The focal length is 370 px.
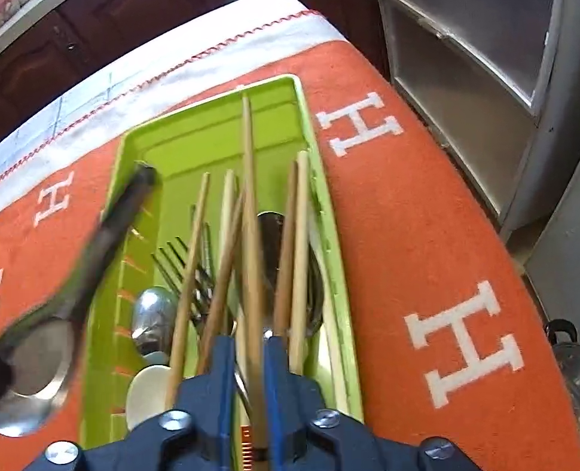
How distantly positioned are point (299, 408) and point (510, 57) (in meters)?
0.619

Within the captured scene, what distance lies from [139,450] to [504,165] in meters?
0.789

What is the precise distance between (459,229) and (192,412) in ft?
0.508

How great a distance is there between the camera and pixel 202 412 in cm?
7.9

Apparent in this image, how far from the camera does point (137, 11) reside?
70.7 cm

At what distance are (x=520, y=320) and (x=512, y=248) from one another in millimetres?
769

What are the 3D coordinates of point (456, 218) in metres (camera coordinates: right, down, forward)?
(0.088, -0.010, 0.180)

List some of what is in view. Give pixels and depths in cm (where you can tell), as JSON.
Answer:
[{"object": "white ladle-type spoon", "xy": [146, 387], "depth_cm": 15.1}, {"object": "fork", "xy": [179, 262]}, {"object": "single chopstick", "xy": [251, 208], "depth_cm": 15.5}]

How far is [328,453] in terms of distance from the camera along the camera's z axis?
7.2cm

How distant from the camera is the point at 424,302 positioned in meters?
0.164

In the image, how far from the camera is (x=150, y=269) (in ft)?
0.675

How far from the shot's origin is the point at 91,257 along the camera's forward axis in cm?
12.7

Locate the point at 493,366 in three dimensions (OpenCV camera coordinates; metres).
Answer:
(0.093, 0.056, 0.139)

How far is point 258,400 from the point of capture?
0.361ft

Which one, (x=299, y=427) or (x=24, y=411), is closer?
(x=299, y=427)

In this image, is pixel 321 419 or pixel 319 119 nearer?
pixel 321 419

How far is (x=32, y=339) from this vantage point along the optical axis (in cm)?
12.0

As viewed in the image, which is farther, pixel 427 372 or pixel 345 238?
pixel 345 238
